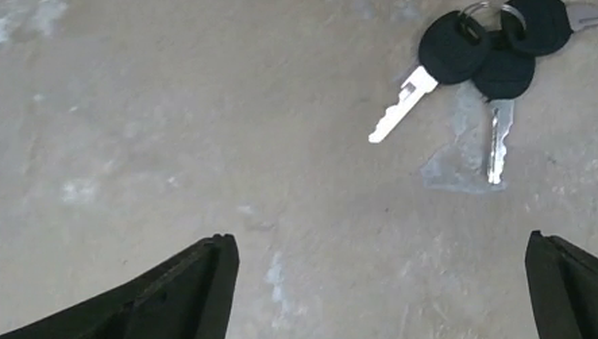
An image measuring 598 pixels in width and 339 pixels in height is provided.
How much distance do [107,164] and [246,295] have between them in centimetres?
6.9

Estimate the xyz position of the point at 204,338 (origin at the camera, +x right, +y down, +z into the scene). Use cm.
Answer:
(-1.9, 3.5, 12.9)

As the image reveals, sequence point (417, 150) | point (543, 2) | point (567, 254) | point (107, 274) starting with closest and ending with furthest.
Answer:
point (567, 254) < point (543, 2) < point (417, 150) < point (107, 274)

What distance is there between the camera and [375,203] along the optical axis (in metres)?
0.214

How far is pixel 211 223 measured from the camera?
0.726ft

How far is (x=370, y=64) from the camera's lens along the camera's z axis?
0.663 ft

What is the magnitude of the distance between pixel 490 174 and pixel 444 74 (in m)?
0.042

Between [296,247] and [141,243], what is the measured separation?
56 mm

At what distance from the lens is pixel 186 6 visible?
0.668ft

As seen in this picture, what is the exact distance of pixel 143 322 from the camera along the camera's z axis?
99mm

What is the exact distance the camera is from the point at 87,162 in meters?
0.220

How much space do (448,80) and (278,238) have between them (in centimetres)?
8.4

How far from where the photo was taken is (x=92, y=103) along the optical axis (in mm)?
215

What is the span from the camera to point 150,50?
20.8cm

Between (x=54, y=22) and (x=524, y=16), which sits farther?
(x=54, y=22)

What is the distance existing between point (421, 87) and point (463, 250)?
0.210 feet

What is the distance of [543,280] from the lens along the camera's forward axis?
0.432 feet

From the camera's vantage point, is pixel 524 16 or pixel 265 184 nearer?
pixel 524 16

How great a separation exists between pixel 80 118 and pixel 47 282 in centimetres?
6.3

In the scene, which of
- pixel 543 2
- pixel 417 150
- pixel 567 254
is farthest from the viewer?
pixel 417 150

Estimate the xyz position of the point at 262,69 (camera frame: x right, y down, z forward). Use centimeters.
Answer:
(-1.2, -3.5, 20.6)

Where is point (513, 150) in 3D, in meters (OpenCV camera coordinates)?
(0.078, -0.007, 0.205)

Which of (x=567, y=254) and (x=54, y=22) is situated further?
(x=54, y=22)
